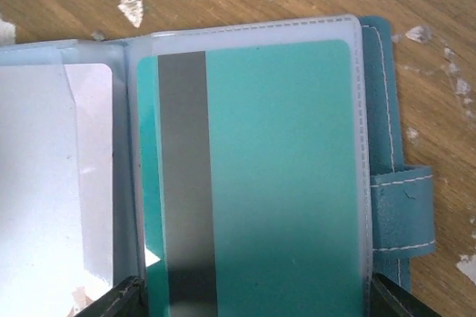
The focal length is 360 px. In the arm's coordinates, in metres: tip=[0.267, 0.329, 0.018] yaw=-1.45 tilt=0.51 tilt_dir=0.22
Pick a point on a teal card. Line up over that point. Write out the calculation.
Teal card: at (253, 194)
Going straight down, the gripper lands at: (255, 296)
Error right in the image ≈ 0.000 m
Error up in the image ≈ 0.027 m
Image right, in the arm's axes = (cos(yaw), sin(yaw)) = (cos(-1.45), sin(-1.45)) = (0.121, -0.993)
Image up, in the arm's axes = (-sin(yaw), cos(yaw)) = (0.993, 0.121)
Move = error right · image right + error up · image up = 0.000 · (0.121, -0.993) + 0.027 · (0.993, 0.121) = (0.027, 0.003) m
Target = tip + move = (0.267, 0.329) + (0.027, 0.003) = (0.294, 0.332) m
Distance to move = √(0.027² + 0.003²) = 0.027 m
Lined up before moving (within 0.02 m)? 0.027 ≥ 0.02, so no
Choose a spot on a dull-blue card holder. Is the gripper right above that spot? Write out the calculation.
Dull-blue card holder: at (402, 191)
Going straight down, the gripper lands at: (255, 296)
Error right in the image ≈ 0.037 m
Error up in the image ≈ 0.028 m
Image right, in the arm's axes = (cos(yaw), sin(yaw)) = (cos(-1.45), sin(-1.45)) = (0.121, -0.993)
Image up, in the arm's axes = (-sin(yaw), cos(yaw)) = (0.993, 0.121)
Move = error right · image right + error up · image up = 0.037 · (0.121, -0.993) + 0.028 · (0.993, 0.121) = (0.032, -0.033) m
Target = tip + move = (0.267, 0.329) + (0.032, -0.033) = (0.299, 0.296) m
Distance to move = √(0.032² + (-0.033)²) = 0.046 m
Lined up (within 0.02 m)? 0.046 ≥ 0.02, so no
